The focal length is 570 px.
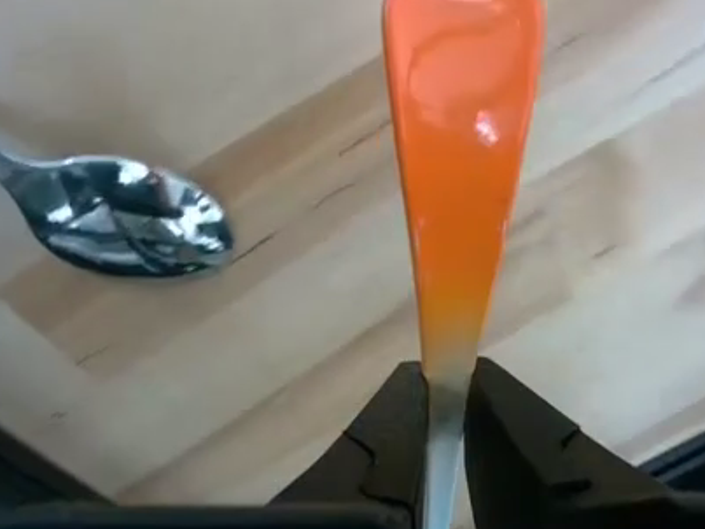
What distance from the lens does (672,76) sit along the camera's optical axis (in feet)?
0.427

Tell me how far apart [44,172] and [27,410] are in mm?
70

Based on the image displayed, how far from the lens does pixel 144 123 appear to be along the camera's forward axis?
116mm

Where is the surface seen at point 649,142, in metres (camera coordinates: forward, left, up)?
(0.138, -0.075, 0.030)

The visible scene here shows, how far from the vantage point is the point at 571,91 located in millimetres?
128

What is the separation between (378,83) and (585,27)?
0.047 m

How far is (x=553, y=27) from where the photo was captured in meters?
0.120

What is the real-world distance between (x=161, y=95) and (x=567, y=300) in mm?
118

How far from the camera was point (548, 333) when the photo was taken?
6.53 inches

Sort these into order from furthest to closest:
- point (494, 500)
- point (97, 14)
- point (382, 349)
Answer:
point (382, 349) > point (97, 14) > point (494, 500)

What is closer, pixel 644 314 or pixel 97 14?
pixel 97 14

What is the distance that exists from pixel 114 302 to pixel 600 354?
0.141 meters

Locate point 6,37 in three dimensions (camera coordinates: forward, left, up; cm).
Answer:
(10.5, 6.1, 4.0)

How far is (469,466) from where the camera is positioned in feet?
0.279

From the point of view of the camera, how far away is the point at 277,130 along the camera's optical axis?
121mm

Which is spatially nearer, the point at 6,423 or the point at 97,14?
the point at 97,14

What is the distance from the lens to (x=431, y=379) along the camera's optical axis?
9.0 cm
